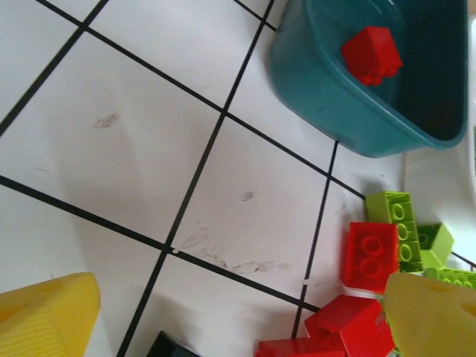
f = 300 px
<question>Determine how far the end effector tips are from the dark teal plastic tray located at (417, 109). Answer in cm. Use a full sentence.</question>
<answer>The dark teal plastic tray sits 25.7 centimeters from the gripper's fingertips.</answer>
